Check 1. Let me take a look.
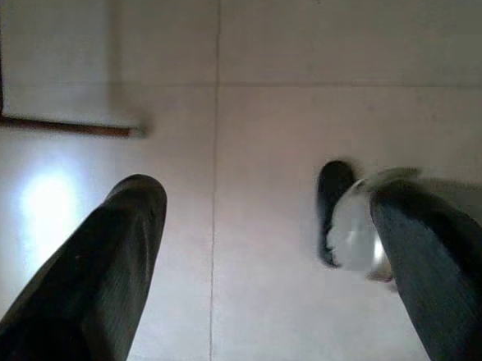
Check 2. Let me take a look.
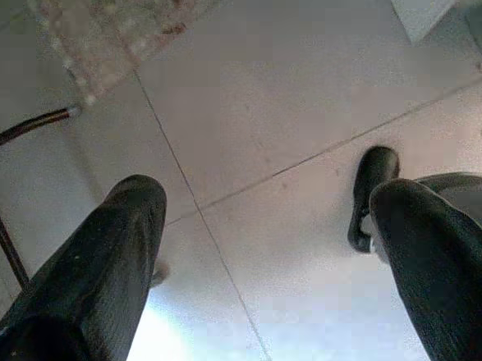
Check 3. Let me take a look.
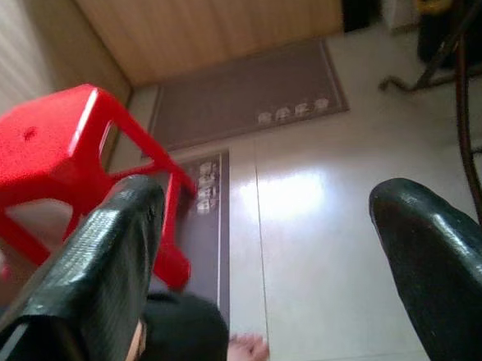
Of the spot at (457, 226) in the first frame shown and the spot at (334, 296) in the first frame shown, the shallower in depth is the spot at (457, 226) in the first frame shown.
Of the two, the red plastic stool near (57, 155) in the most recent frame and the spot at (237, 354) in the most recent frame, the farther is the spot at (237, 354) in the most recent frame.
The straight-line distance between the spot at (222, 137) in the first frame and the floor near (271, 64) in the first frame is 16.3 centimetres.
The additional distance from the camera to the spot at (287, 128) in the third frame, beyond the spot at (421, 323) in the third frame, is 99.0 centimetres.
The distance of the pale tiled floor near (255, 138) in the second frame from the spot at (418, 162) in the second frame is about 29.4 centimetres.
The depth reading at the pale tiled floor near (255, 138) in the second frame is 63.4 centimetres.
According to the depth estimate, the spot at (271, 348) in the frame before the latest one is 67.5 centimetres from the camera.
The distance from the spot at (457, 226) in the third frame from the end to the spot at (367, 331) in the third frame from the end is 67.6 centimetres.
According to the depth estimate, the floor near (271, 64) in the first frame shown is 61.6 centimetres from the camera.
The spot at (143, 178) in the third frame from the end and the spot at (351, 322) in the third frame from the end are 66.5 centimetres apart.
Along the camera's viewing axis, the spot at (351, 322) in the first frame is 65.0 centimetres out.
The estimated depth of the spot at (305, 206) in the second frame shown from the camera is 62.9 centimetres.
